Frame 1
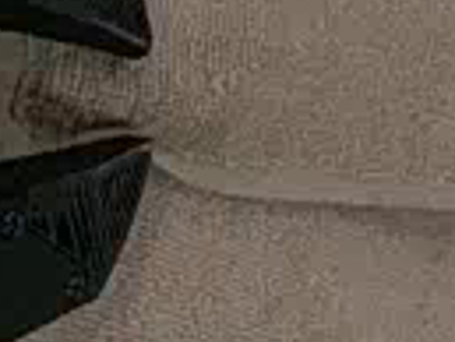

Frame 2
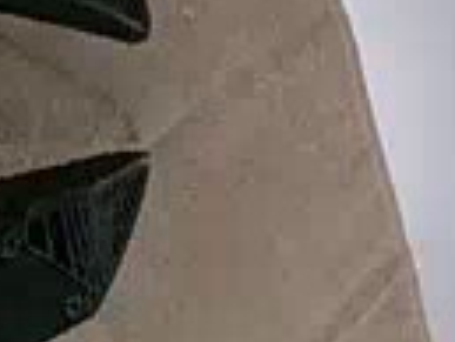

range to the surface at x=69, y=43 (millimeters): 285
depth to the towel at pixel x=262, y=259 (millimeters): 391
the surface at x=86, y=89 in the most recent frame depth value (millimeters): 296
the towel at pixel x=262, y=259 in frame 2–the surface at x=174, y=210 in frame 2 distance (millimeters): 69
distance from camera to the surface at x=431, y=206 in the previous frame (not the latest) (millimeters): 276
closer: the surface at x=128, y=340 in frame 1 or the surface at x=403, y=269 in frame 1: surface at x=128, y=340 in frame 1
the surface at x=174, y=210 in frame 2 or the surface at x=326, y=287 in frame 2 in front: surface at x=174, y=210 in frame 2
